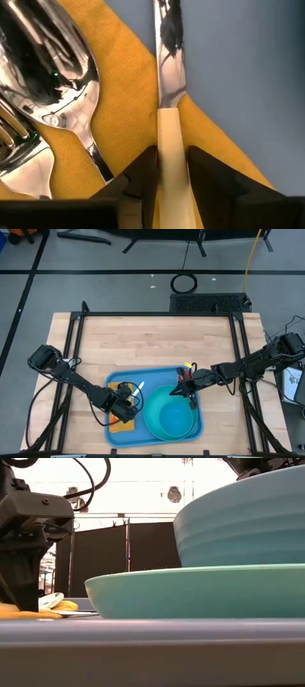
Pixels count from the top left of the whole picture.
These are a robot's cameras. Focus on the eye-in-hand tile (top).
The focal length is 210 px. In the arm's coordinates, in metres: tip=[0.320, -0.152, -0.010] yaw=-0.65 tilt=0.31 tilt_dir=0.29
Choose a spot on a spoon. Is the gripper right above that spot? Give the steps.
Spoon: pixel (41, 57)
Spot straight below the gripper: (170, 152)
Error right in the picture ≈ -0.057 m
Error up in the picture ≈ 0.045 m
Picture right, in the arm's axes = (cos(yaw), sin(yaw)) = (cos(-0.65), sin(-0.65)) = (0.796, -0.605)
Picture up, in the arm's axes = (-sin(yaw), cos(yaw)) = (0.605, 0.796)
Move = error right · picture right + error up · picture up = -0.057 · (0.796, -0.605) + 0.045 · (0.605, 0.796) = (-0.018, 0.070) m
New position = tip + move = (0.320, -0.152) + (-0.018, 0.070) = (0.302, -0.082) m
Distance to move = √((-0.018)² + 0.070²) = 0.072 m
Lined up (within 0.02 m)? 0.072 ≥ 0.02, so no
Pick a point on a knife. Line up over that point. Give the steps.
Knife: pixel (170, 89)
Spot straight below the gripper: (170, 152)
Error right in the picture ≈ -0.003 m
Error up in the picture ≈ 0.033 m
Picture right, in the arm's axes = (cos(yaw), sin(yaw)) = (cos(-0.65), sin(-0.65)) = (0.796, -0.605)
Picture up, in the arm's axes = (-sin(yaw), cos(yaw)) = (0.605, 0.796)
Move = error right · picture right + error up · picture up = -0.003 · (0.796, -0.605) + 0.033 · (0.605, 0.796) = (0.018, 0.028) m
New position = tip + move = (0.320, -0.152) + (0.018, 0.028) = (0.338, -0.124) m
Distance to move = √(0.018² + 0.028²) = 0.033 m
Lined up to begin with (within 0.02 m)? 0.033 ≥ 0.02, so no
